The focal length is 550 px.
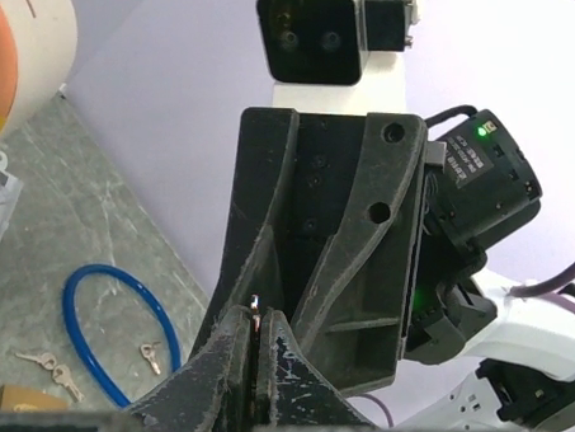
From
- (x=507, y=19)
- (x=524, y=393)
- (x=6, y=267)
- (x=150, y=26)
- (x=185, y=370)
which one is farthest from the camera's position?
(x=150, y=26)

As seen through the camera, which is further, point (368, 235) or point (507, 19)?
point (507, 19)

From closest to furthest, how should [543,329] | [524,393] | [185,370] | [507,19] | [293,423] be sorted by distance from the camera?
[293,423]
[185,370]
[543,329]
[524,393]
[507,19]

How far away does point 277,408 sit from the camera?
3.11 inches

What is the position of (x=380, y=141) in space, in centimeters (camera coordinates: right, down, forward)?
(3.4, -2.7, 20.3)

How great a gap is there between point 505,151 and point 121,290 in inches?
22.86

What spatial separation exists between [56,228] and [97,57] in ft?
1.30

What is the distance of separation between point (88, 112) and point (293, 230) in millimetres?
875

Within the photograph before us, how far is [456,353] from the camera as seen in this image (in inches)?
13.47

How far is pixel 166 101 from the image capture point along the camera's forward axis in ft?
3.11

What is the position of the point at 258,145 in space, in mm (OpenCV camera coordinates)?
(-11, -27, 212)

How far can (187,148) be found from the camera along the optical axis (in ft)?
3.11

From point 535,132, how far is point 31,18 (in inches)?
26.46

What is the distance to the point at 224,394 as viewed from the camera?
0.278 feet

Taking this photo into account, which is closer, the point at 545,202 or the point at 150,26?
the point at 545,202

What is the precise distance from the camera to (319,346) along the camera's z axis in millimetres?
174

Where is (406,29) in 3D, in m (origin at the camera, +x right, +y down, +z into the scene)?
(0.047, -0.073, 0.222)

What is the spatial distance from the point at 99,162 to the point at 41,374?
43.9 cm

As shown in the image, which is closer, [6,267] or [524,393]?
[524,393]

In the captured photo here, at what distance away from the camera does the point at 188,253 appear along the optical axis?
97.1cm

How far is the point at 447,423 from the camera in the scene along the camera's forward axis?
0.55 m

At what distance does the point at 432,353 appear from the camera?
13.25 inches

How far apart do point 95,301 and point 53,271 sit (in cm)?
6.3
